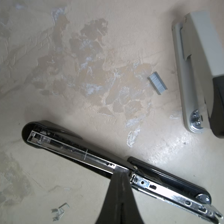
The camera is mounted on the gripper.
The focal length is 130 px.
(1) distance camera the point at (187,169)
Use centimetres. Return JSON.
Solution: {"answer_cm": 19.5}
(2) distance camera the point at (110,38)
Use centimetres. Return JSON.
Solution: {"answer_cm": 17.1}
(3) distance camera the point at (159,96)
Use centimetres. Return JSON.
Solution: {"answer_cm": 18.2}
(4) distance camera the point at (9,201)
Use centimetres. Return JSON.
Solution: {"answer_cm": 18.7}
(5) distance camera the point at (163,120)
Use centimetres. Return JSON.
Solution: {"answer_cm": 18.6}
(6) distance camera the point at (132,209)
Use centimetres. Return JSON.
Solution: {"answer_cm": 6.4}
